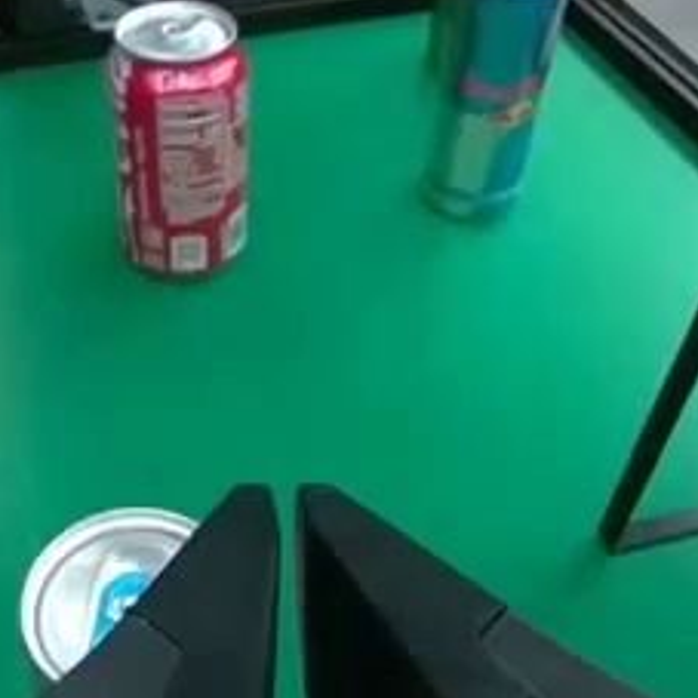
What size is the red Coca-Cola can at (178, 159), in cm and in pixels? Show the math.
Real size: about 12.8 cm
Opposite edges: (178, 1), (178, 275)
Size in the image = 275 - 1 = 274 px
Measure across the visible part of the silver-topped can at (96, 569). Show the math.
Real size: about 4.5 cm
Opposite edges: (24, 642), (155, 511)
Size in the image = sqrt((155 - 24)^2 + (642 - 511)^2) = 185 px
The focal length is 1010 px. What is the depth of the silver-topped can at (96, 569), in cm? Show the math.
Distance from the camera = focal length * real size / size in the image = 1010 * 4.5 / 185 = 24.6 cm
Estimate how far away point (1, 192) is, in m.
0.57
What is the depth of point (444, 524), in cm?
40.7
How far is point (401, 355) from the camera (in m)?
0.47
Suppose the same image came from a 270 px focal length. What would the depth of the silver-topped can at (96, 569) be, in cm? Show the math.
Distance from the camera = focal length * real size / size in the image = 270 * 4.5 / 185 = 6.6 cm
